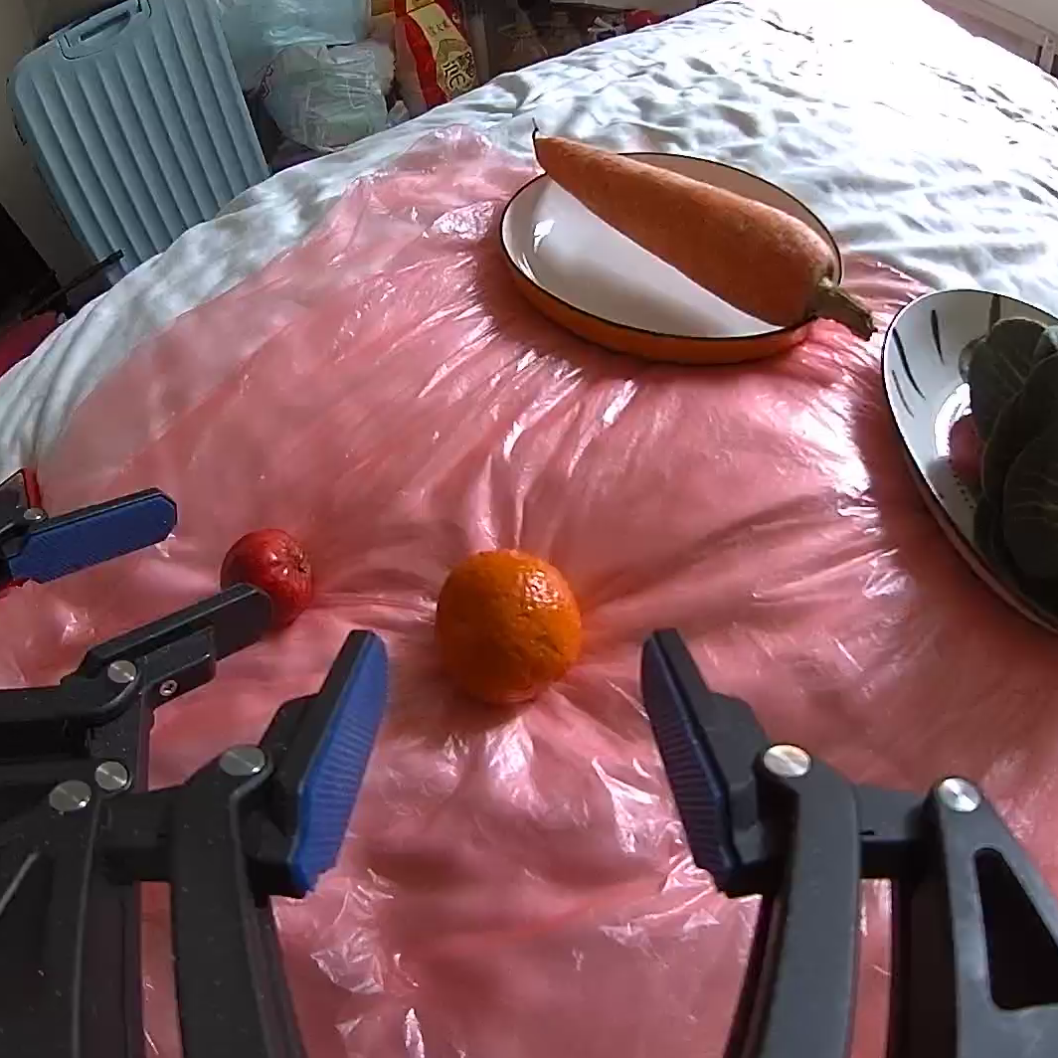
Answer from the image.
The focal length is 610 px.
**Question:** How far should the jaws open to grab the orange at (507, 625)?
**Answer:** The orange at (507, 625): about 4 centimetres.

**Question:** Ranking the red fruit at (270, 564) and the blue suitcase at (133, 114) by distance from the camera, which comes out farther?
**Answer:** The blue suitcase is further away.

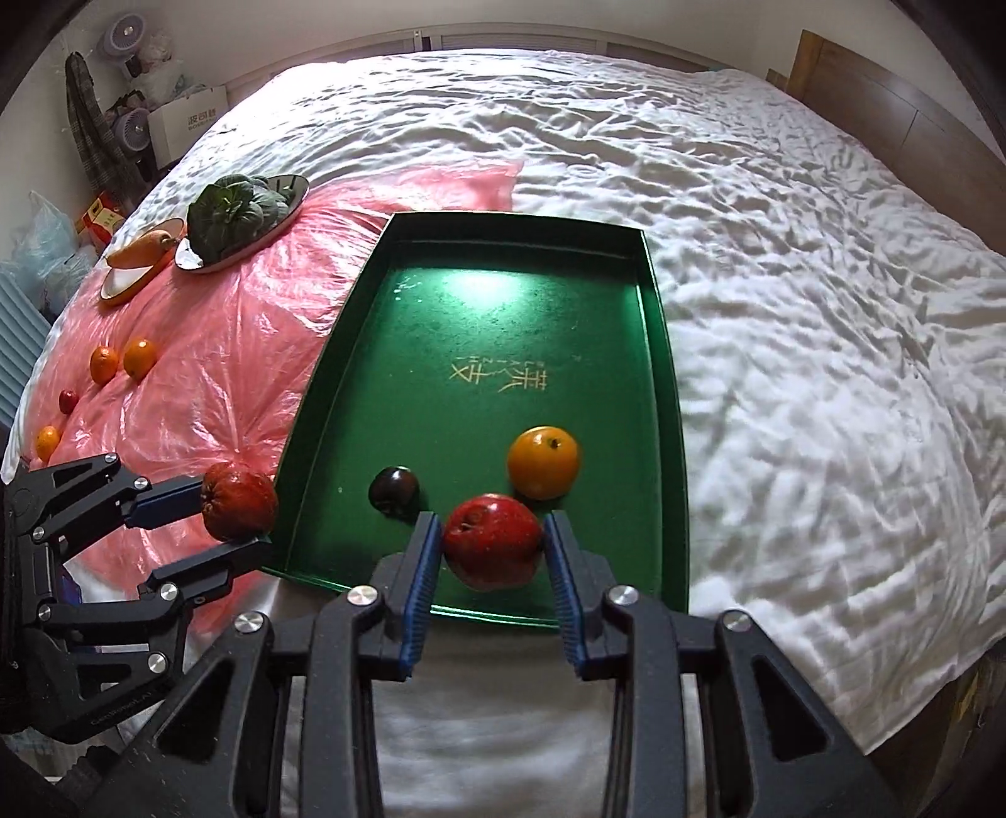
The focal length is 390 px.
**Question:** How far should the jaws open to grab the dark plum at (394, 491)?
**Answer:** The dark plum at (394, 491): about 3 centimetres.

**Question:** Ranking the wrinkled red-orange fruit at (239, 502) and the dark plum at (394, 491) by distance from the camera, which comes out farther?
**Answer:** The dark plum is further away.

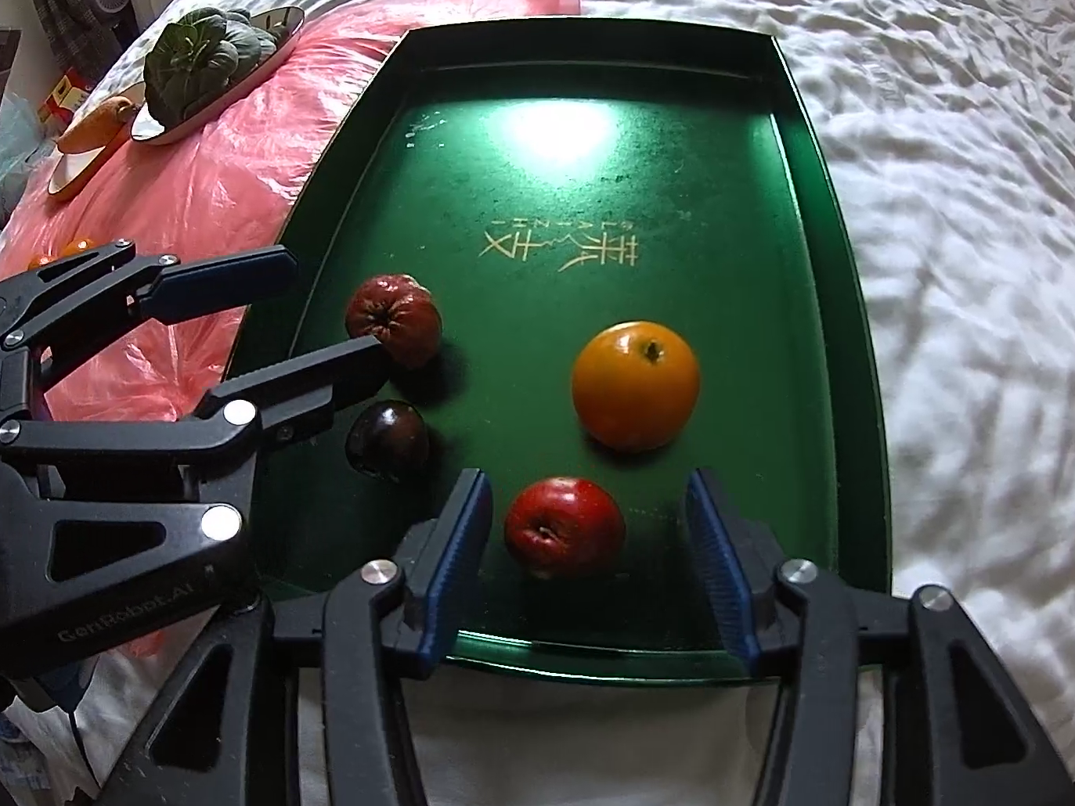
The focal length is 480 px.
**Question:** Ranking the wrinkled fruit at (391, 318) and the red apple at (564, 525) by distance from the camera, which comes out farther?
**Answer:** The wrinkled fruit is further away.

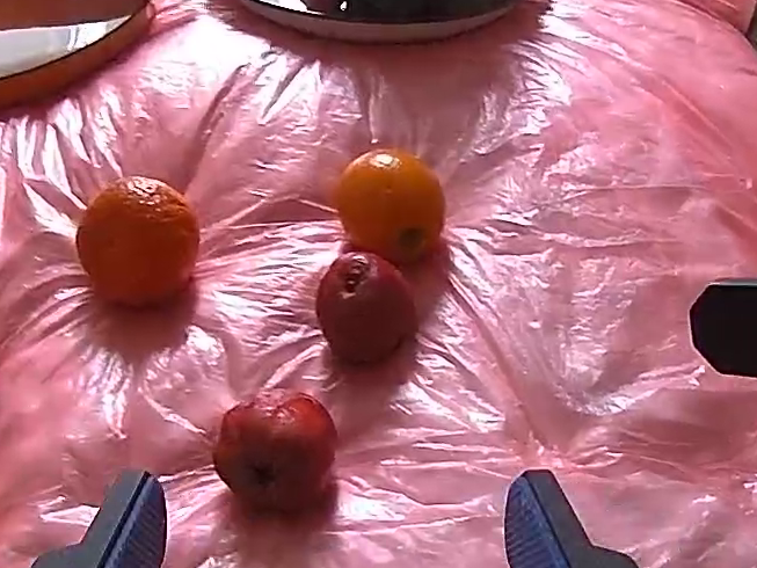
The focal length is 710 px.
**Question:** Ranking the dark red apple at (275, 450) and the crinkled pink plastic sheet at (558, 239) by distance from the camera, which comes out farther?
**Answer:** The crinkled pink plastic sheet is further away.

